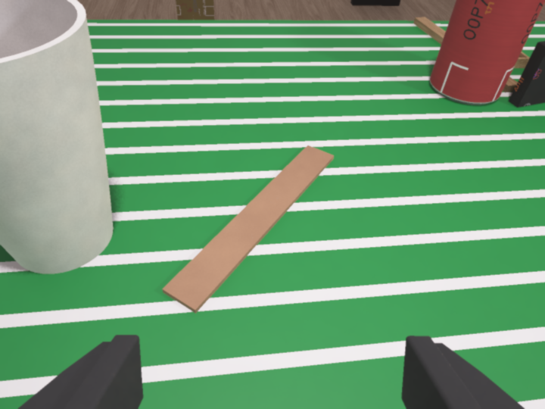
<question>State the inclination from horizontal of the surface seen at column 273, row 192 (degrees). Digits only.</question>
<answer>0</answer>
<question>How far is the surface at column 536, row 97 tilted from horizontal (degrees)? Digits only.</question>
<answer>90</answer>
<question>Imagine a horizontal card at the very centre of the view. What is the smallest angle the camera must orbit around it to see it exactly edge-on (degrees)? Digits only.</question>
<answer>44</answer>
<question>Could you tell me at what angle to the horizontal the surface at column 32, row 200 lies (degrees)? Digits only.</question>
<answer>83</answer>
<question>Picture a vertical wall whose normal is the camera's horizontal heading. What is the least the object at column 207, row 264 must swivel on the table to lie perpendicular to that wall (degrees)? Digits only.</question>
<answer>30</answer>
